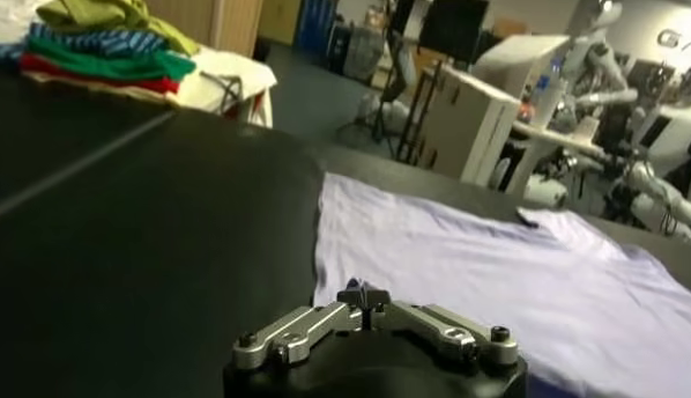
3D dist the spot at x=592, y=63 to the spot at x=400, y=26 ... 147 cm.
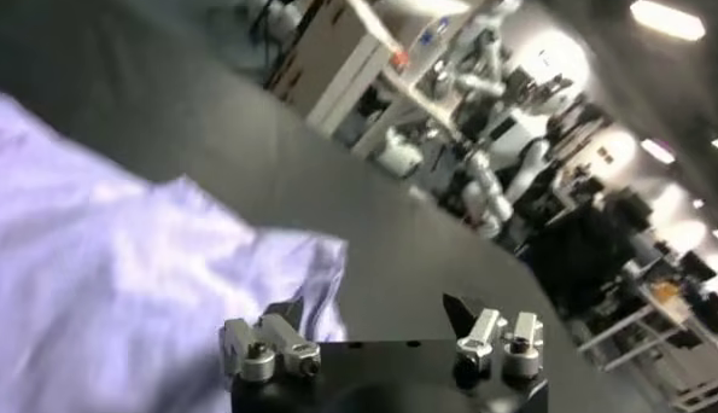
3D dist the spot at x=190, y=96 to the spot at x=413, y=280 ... 33 cm.
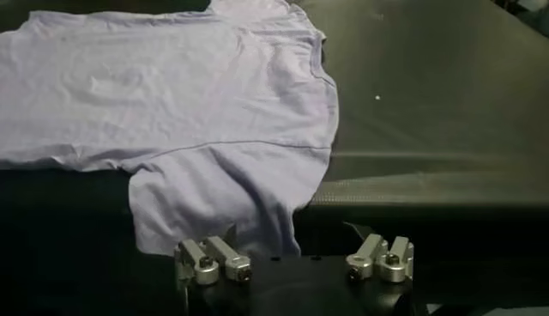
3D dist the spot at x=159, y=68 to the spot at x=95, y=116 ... 12 cm.
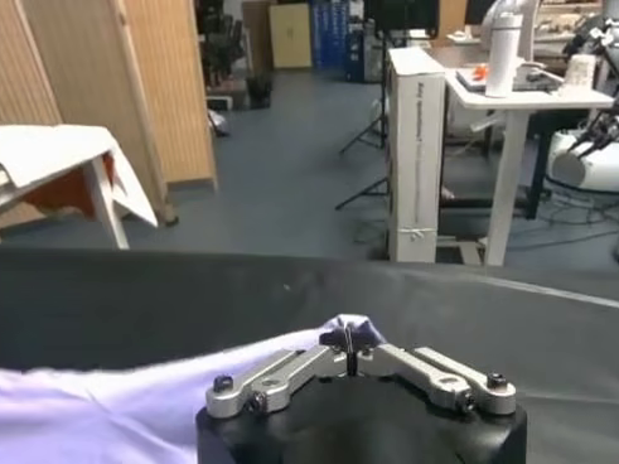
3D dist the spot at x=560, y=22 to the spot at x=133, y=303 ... 227 cm.
